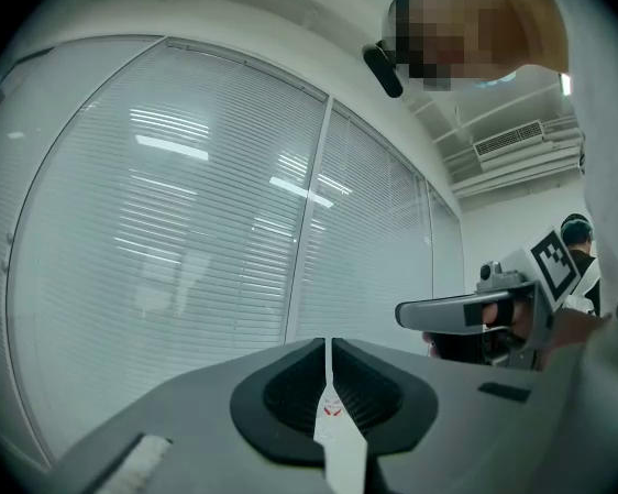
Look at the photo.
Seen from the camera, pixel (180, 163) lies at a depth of 447 millimeters.
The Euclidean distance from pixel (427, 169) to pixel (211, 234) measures 1796 millimeters.
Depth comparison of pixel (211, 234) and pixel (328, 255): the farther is pixel (328, 255).
